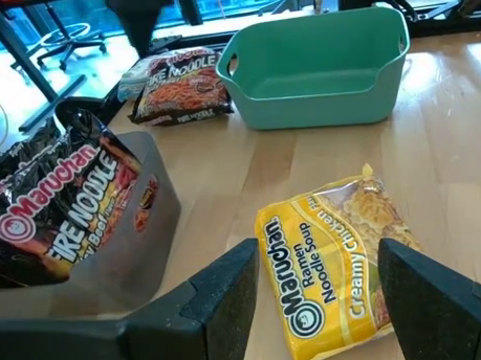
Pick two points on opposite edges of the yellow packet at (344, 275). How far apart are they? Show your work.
Actual size: about 12.1 cm
Opposite edges: (310, 192), (371, 338)
Apparent size = sqrt((371 - 310)^2 + (338 - 192)^2) = 158 px
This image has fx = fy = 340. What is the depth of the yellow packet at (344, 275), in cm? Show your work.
Depth = focal length * actual size / apparent size = 340 * 12.1 / 158 = 26.0 cm
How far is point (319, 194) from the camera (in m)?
0.283
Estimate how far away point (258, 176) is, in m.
0.361
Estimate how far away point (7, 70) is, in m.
3.202
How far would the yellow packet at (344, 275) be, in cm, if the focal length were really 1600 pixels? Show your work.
Depth = focal length * actual size / apparent size = 1600 * 12.1 / 158 = 122.5 cm
